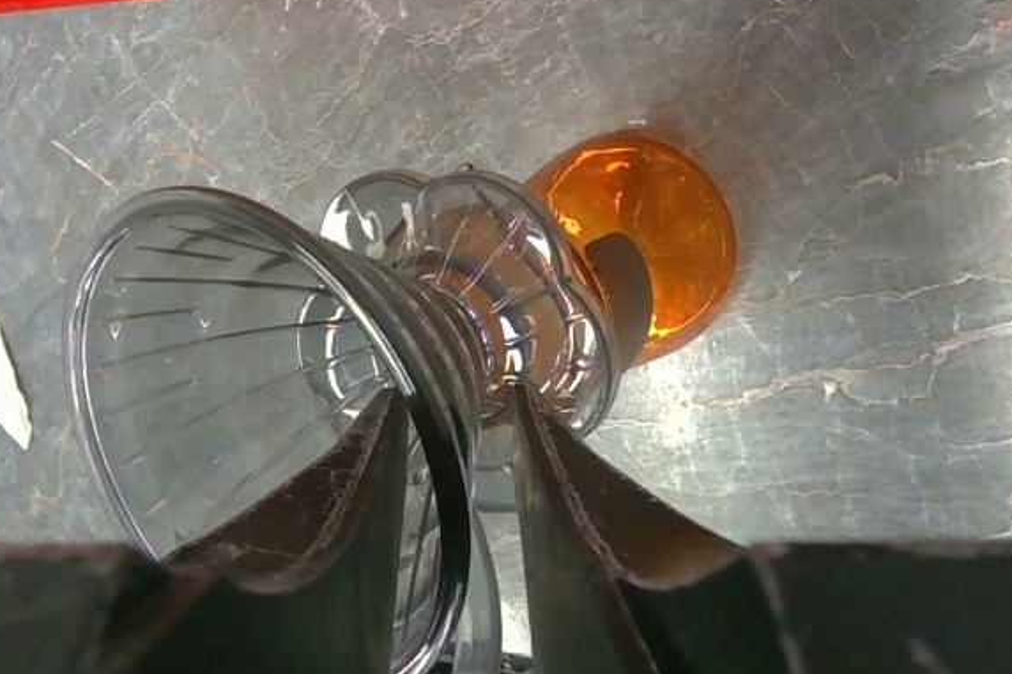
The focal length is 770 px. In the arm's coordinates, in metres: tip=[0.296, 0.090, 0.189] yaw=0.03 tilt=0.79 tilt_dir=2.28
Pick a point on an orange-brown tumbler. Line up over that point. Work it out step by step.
Orange-brown tumbler: pixel (660, 227)
Where the gripper would land: (557, 341)
Error right in the image: about -0.014 m (as if seen from straight overhead; perspective puts the point's pixel right of the landing spot)
Error up in the image: about 0.008 m
Image right, in the arm's axes = (cos(yaw), sin(yaw)) = (cos(0.03), sin(0.03)) = (1.000, 0.030)
Image up, in the arm's axes = (-sin(yaw), cos(yaw)) = (-0.030, 1.000)
Move = error right * image right + error up * image up = -0.014 * (1.000, 0.030) + 0.008 * (-0.030, 1.000) = (-0.014, 0.008) m
New position = tip + move = (0.296, 0.090) + (-0.014, 0.008) = (0.282, 0.098) m
Length of the move = sqrt((-0.014)^2 + 0.008^2) = 0.016 m
Lined up to begin with (within 0.02 m)? 0.016 < 0.02, so yes
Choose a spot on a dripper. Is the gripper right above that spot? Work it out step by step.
Dripper: pixel (218, 368)
Where the gripper would land: (557, 341)
Error right in the image: about -0.066 m
Error up in the image: about -0.004 m
Image right, in the arm's axes = (cos(yaw), sin(yaw)) = (cos(0.03), sin(0.03)) = (1.000, 0.030)
Image up, in the arm's axes = (-sin(yaw), cos(yaw)) = (-0.030, 1.000)
Move = error right * image right + error up * image up = -0.066 * (1.000, 0.030) + (-0.004) * (-0.030, 1.000) = (-0.066, -0.006) m
New position = tip + move = (0.296, 0.090) + (-0.066, -0.006) = (0.230, 0.084) m
Length of the move = sqrt((-0.066)^2 + (-0.006)^2) = 0.066 m
Lined up (within 0.02 m)? 0.066 >= 0.02, so no
